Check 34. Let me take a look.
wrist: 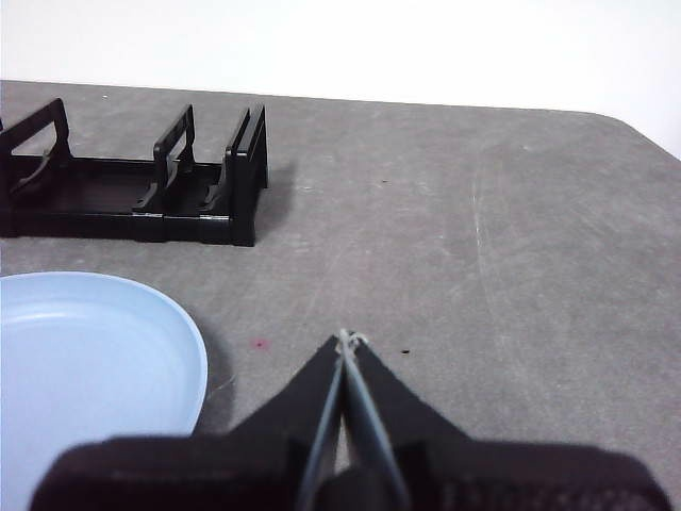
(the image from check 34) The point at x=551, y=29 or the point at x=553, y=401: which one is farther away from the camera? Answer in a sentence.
Of the point at x=551, y=29 and the point at x=553, y=401, the more remote from the camera is the point at x=551, y=29.
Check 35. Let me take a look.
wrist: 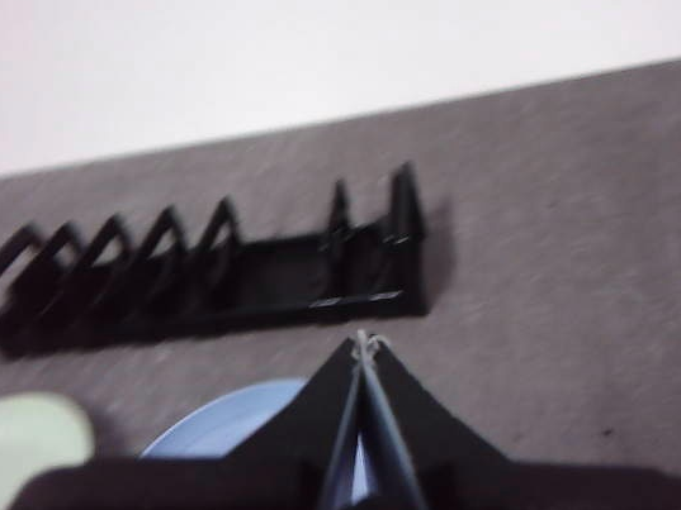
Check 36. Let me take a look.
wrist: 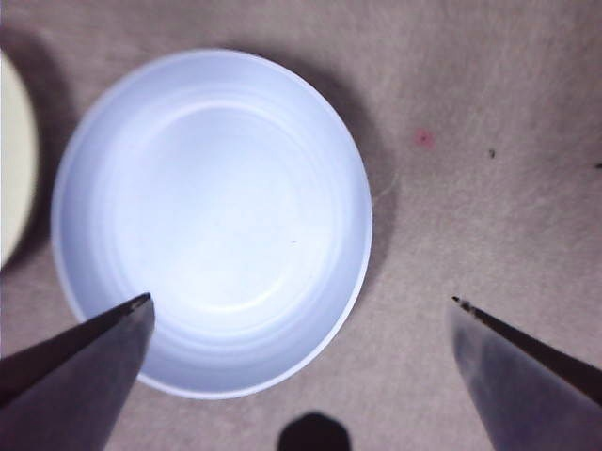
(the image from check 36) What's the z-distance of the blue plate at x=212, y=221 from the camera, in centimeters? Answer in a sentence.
The camera sees the blue plate at x=212, y=221 at a depth of 27.4 cm.
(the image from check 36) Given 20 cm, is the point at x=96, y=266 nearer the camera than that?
nope
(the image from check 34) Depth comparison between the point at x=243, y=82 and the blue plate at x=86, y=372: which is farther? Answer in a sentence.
Measured from the camera, the farther of the point at x=243, y=82 and the blue plate at x=86, y=372 is the point at x=243, y=82.
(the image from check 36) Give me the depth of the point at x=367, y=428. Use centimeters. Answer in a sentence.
The distance between the lens and the point at x=367, y=428 is 25.5 cm.
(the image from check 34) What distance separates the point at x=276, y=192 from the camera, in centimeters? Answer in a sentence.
The distance between the lens and the point at x=276, y=192 is 46.5 cm.
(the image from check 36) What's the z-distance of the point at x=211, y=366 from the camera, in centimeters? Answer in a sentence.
The depth of the point at x=211, y=366 is 25.4 cm.
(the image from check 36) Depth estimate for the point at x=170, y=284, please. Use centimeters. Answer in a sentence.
Measured from the camera, the point at x=170, y=284 is 28.1 cm away.
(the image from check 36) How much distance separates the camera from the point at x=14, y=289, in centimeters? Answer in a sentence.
Looking through the camera, the point at x=14, y=289 is about 31.3 cm away.
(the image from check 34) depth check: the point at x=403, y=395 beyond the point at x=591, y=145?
nope
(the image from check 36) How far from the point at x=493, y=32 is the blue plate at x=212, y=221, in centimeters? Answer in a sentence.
The estimated distance from the point at x=493, y=32 to the blue plate at x=212, y=221 is 19.9 cm.
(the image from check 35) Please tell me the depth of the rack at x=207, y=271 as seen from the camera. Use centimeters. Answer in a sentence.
Seen from the camera, the rack at x=207, y=271 lies at a depth of 55.5 cm.
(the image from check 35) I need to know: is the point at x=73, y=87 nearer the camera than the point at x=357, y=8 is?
nope
